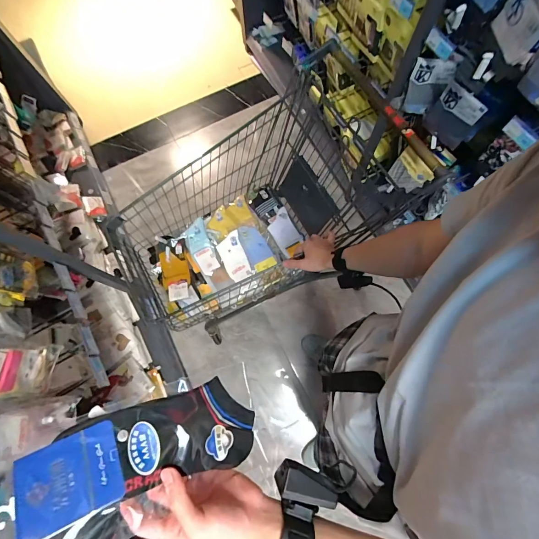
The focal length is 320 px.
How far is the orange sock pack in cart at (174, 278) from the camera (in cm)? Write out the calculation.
Opposite edges: (168, 248), (175, 302)
Actual size ~ 17.9 cm
Apparent size = sqrt((175 - 168)**2 + (302 - 248)**2) = 54 px
Distance = focal length * actual size / apparent size = 320 * 17.9 / 54 = 106.1 cm
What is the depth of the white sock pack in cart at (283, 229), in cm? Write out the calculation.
Opposite edges: (276, 213), (298, 251)
Actual size ~ 15.4 cm
Apparent size = sqrt((298 - 276)**2 + (251 - 213)**2) = 44 px
Distance = focal length * actual size / apparent size = 320 * 15.4 / 44 = 112.0 cm
